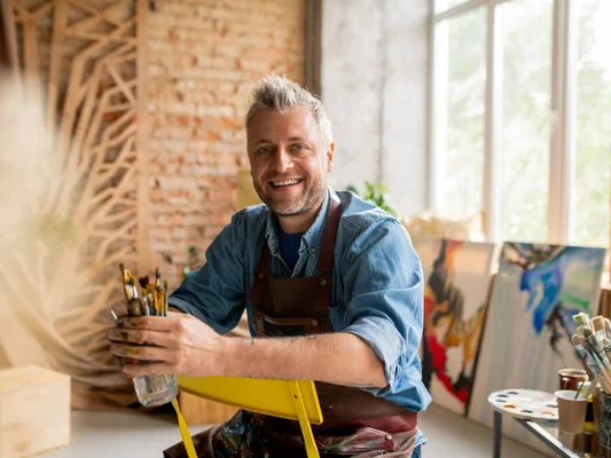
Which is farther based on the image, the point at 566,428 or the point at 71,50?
the point at 71,50

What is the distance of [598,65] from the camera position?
405cm

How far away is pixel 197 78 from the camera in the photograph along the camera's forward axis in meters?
5.21

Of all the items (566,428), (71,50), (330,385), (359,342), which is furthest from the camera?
(71,50)

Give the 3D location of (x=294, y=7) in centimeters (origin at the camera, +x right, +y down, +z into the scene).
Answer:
(-10, -184, 558)

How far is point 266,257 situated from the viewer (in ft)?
6.03

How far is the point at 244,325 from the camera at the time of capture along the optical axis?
14.2ft

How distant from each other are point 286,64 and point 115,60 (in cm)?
140

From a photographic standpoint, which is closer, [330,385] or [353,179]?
[330,385]

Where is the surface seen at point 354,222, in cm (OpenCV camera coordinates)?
(12, -2, 168)

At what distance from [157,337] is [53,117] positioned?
3994mm

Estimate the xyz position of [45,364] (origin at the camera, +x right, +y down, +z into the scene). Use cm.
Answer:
(-173, 91, 444)

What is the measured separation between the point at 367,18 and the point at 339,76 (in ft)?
1.77

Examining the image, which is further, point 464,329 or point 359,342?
point 464,329

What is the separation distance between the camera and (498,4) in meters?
4.88

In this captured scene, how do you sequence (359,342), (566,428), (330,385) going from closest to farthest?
(359,342) → (330,385) → (566,428)

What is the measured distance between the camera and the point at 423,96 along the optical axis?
5.70m

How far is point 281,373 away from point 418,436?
2.09 feet

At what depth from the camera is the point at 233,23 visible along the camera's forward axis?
533cm

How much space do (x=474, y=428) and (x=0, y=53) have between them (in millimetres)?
3909

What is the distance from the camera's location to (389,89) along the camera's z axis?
5589mm

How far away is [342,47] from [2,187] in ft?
9.15

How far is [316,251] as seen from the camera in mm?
1735
